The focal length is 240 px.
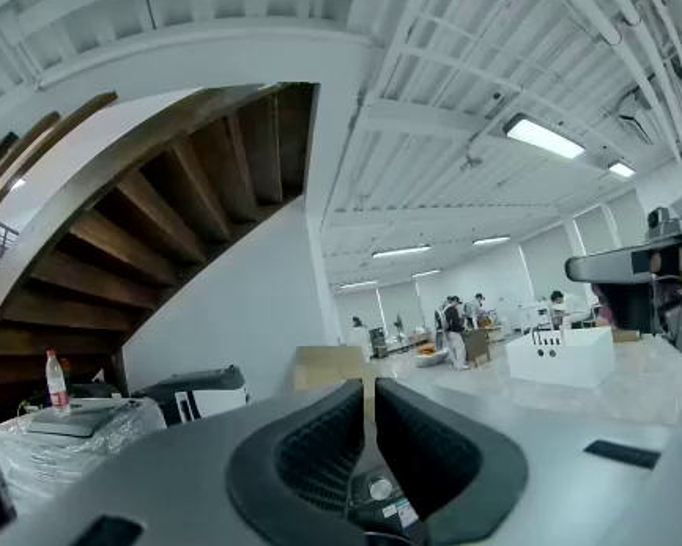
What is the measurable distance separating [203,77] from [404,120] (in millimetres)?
1150

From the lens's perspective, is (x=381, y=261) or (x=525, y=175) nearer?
(x=525, y=175)

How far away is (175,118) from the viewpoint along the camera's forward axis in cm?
76.3

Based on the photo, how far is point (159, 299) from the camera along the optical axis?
1.689 m

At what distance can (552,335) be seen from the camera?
2373 millimetres

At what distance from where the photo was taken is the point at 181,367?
5.472 ft

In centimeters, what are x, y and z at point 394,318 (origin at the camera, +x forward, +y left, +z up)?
(587.7, -135.2, -117.3)

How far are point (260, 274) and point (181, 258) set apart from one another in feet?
2.084

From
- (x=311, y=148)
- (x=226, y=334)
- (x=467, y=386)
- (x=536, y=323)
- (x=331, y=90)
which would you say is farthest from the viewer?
(x=536, y=323)

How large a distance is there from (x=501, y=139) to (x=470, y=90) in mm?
519

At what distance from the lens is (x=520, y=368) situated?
283.5 centimetres

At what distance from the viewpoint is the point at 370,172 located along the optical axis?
7.204ft

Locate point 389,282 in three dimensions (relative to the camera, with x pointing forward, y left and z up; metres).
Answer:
(5.833, -1.218, -0.240)

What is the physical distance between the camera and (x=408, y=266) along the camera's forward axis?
551.4 centimetres

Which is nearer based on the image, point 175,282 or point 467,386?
point 175,282

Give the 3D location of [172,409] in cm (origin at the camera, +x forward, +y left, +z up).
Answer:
(114.6, 99.8, -80.5)

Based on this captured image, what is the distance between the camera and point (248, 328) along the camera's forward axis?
1.877m

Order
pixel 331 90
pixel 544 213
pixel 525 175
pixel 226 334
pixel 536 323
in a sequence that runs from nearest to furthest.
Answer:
pixel 331 90, pixel 226 334, pixel 525 175, pixel 544 213, pixel 536 323

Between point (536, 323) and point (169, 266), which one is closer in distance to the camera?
point (169, 266)

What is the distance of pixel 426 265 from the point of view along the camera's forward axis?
5.588 metres

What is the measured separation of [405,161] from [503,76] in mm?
1121

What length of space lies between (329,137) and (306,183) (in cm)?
54.5

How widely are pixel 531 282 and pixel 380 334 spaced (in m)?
4.060
